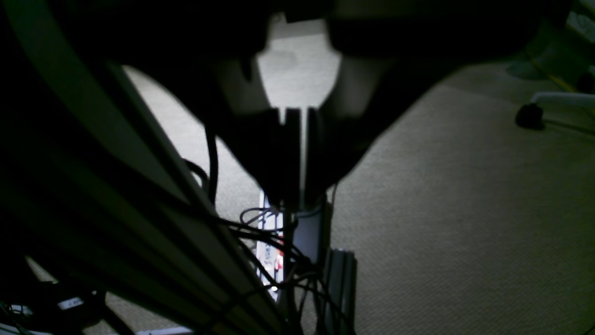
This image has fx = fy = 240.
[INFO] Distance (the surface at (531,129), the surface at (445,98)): 11.5 inches.
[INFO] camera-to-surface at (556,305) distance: 19.8 inches.
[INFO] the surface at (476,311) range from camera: 20.4 inches.
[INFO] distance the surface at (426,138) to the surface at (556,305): 21.0 inches.
